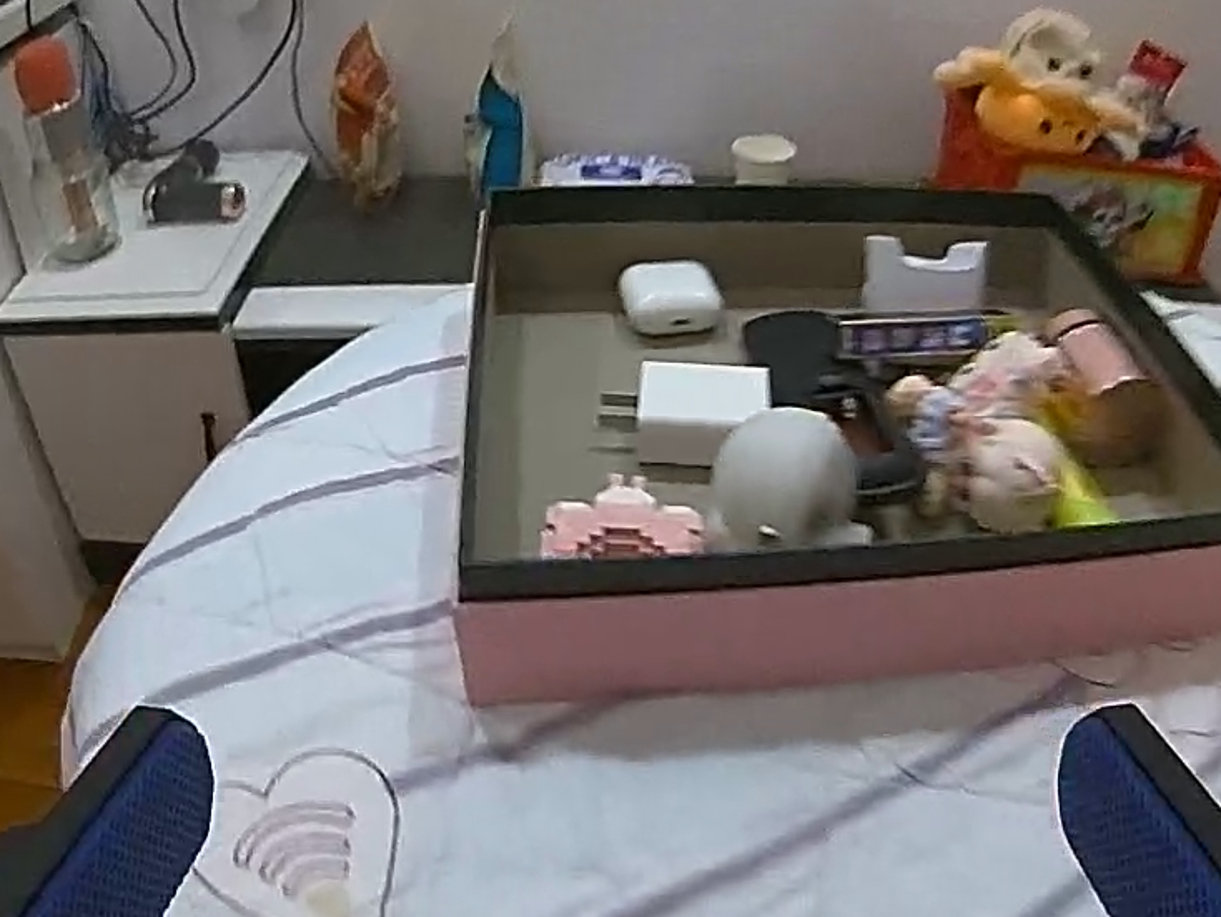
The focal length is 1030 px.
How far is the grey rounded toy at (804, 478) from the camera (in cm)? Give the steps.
True size ≈ 4.6 cm
Opposite edges: (711, 478), (857, 478)
Size in pixels = 857 − 711 = 146 px
Distance = focal length × true size ÷ size in pixels = 1030 × 4.6 ÷ 146 = 32.5 cm
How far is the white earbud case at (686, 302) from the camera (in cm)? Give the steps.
True size ≈ 4.6 cm
Opposite edges: (621, 302), (724, 302)
Size in pixels = 724 − 621 = 103 px
Distance = focal length × true size ÷ size in pixels = 1030 × 4.6 ÷ 103 = 46.0 cm
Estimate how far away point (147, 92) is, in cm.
123.6
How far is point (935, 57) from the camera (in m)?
1.251
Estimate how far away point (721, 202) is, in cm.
47.2
